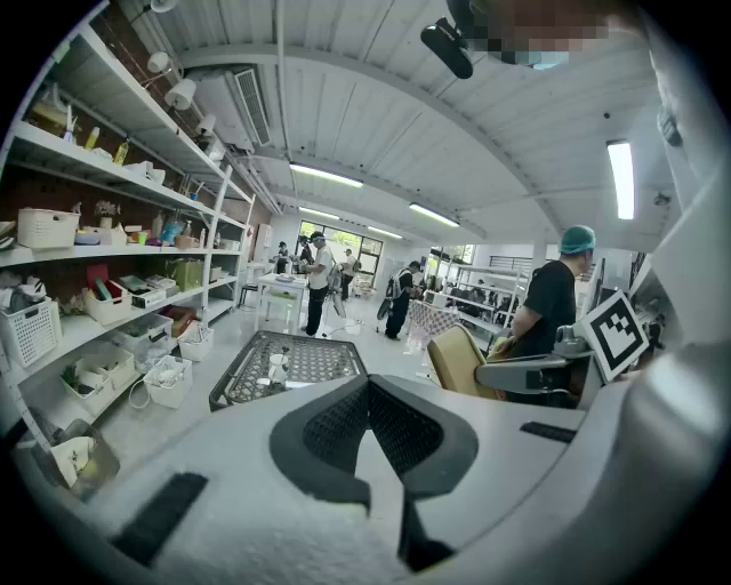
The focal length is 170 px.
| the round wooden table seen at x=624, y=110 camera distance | round wooden table not found |
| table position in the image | x=300, y=369 |
